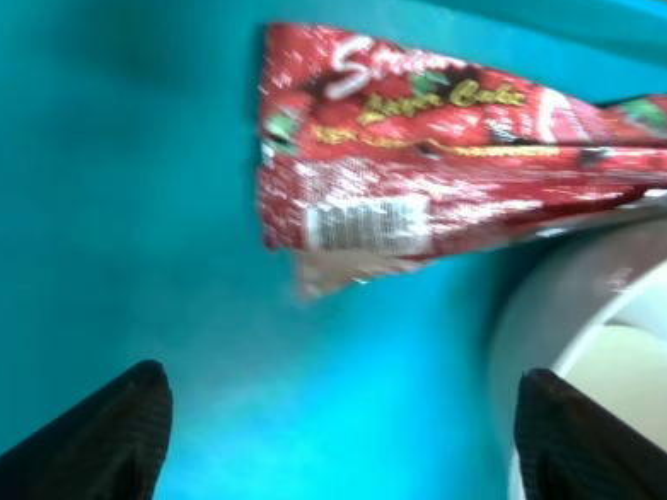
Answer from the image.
<question>Please give the horizontal and the vertical move that line up the jaws with the creased red-and-silver wrapper. (in centimeters) Roughly is fine. Tell me briefly.</question>
<answer>Translate 2 centimetres to the right and 2 centimetres up.</answer>
<question>How much reach is still needed along the approach axis to get level with the creased red-and-silver wrapper in centimeters? Roughly is fine. Tell me briefly.</question>
<answer>Around 6 centimetres to go.</answer>
